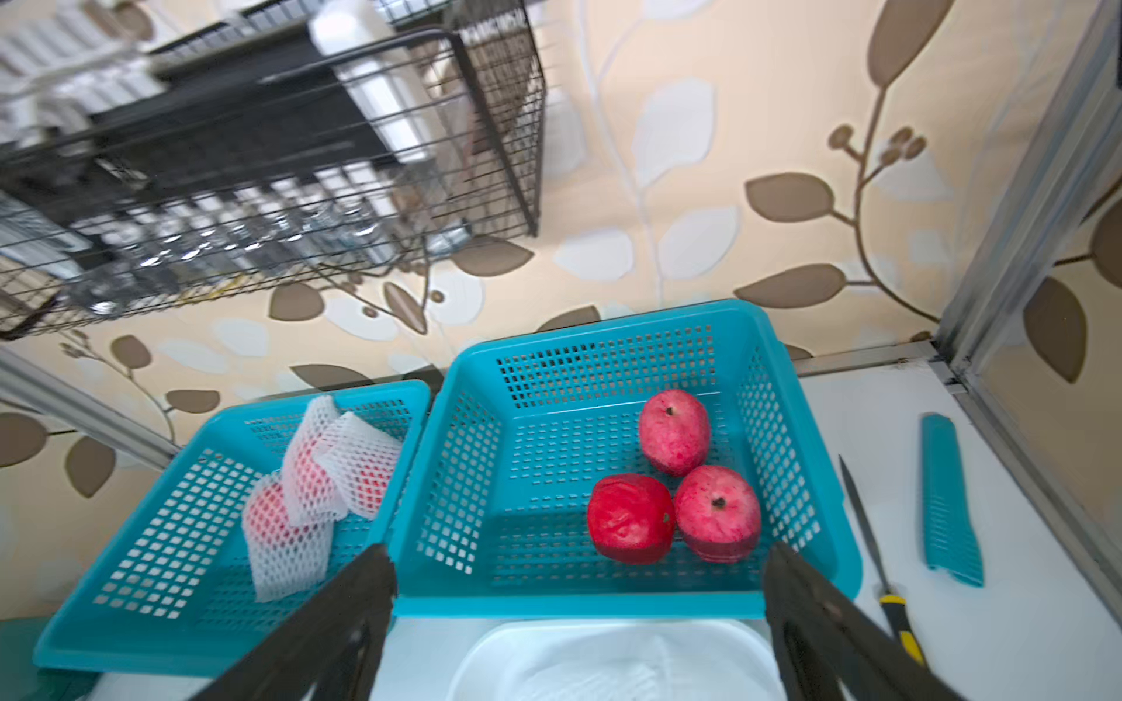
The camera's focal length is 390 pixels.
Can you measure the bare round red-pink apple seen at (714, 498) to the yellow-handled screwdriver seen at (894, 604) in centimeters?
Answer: 14.5
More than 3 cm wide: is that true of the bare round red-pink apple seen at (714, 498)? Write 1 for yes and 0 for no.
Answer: 1
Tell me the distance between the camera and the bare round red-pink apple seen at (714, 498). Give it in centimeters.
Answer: 32.0
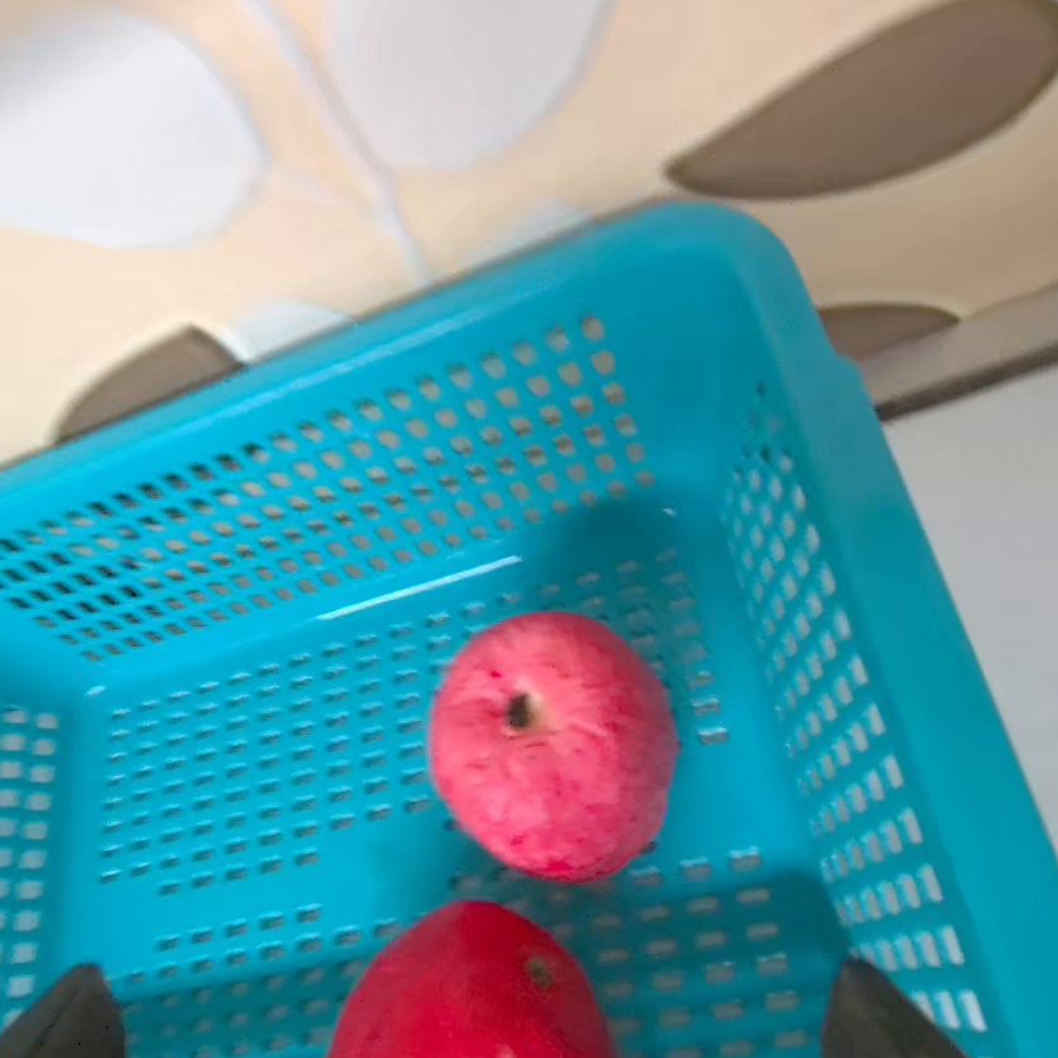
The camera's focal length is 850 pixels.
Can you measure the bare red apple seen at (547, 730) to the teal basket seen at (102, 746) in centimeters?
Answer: 23.1
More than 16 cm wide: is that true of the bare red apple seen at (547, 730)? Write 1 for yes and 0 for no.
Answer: 0
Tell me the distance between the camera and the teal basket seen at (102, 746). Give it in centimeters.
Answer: 36.4
